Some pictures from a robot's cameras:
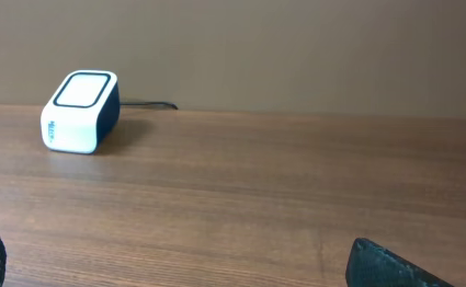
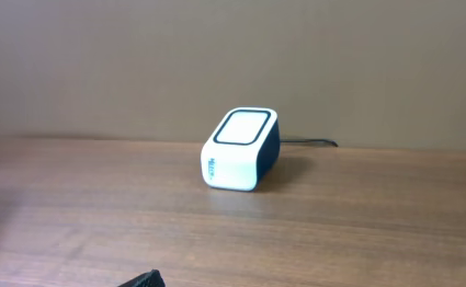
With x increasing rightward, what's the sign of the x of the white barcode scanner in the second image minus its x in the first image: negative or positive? Positive.
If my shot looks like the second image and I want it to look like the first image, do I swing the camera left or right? Right.
